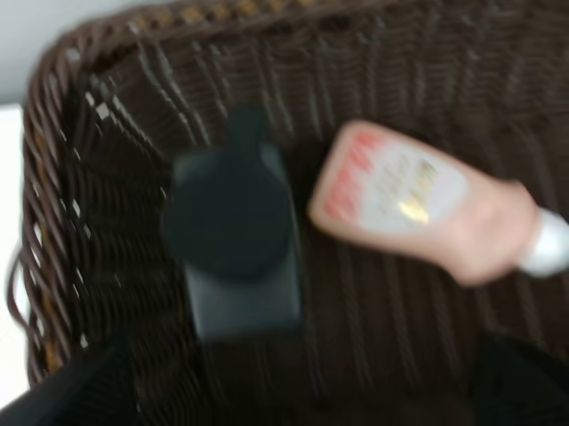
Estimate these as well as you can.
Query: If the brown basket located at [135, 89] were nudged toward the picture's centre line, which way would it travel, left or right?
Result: right
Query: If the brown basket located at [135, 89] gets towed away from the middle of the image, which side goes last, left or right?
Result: right
